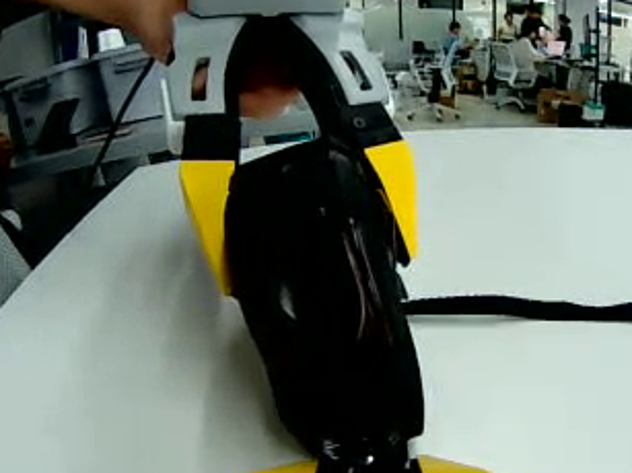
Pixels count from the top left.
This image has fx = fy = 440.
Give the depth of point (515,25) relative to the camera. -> 4945 mm.
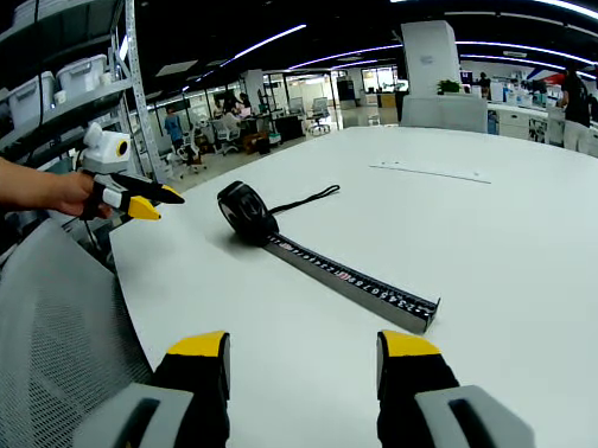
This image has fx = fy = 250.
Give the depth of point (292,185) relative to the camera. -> 560 mm.
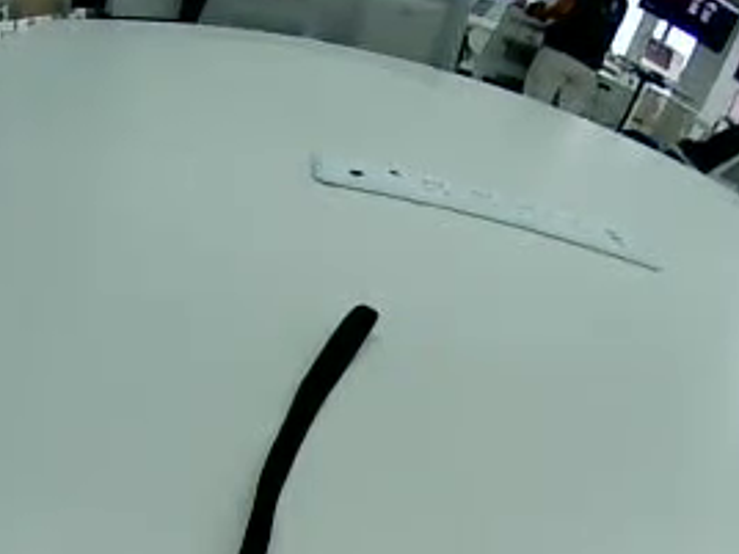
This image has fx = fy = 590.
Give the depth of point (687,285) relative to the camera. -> 471 mm.
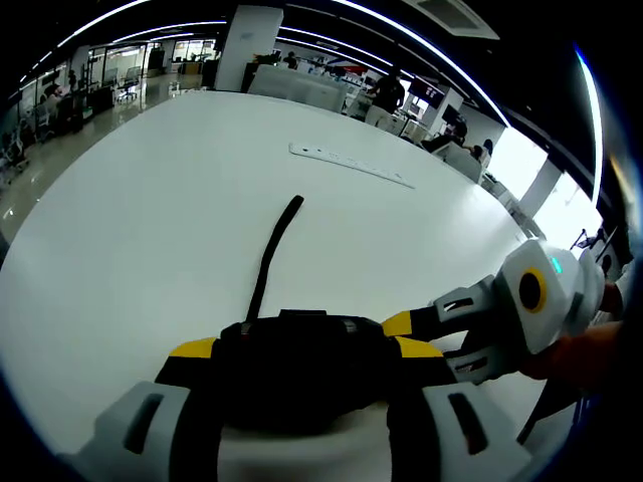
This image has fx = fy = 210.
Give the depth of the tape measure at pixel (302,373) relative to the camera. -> 71 mm.
